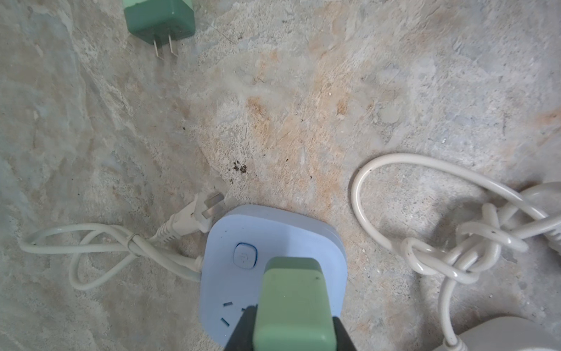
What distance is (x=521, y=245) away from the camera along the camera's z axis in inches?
4.64

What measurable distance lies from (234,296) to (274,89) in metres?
0.139

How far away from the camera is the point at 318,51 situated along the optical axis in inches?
6.44

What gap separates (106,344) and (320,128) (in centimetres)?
29.4

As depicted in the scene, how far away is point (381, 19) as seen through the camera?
152 mm

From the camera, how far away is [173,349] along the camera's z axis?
0.735ft

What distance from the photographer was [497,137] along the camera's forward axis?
5.64 inches

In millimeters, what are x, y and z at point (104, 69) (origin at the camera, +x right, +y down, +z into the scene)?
(-148, -83, 206)

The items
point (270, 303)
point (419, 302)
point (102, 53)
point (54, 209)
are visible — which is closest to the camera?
point (270, 303)

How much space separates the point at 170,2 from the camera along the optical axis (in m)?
0.158

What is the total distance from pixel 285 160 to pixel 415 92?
9.6cm

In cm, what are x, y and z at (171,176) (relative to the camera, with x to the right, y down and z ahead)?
(-9.1, 0.1, 20.3)

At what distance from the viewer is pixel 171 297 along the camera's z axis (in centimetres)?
21.7

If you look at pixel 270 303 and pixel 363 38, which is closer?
pixel 270 303

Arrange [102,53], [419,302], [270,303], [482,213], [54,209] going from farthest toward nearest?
[54,209] → [102,53] → [419,302] → [482,213] → [270,303]

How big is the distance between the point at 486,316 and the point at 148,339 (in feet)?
0.937

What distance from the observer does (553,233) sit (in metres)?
0.126

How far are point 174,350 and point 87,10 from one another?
11.39 inches

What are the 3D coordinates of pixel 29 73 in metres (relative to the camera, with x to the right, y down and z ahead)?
(-0.229, -0.087, 0.226)

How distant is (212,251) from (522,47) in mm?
222

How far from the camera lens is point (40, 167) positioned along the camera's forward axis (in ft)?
0.779

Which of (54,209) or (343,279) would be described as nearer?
(343,279)
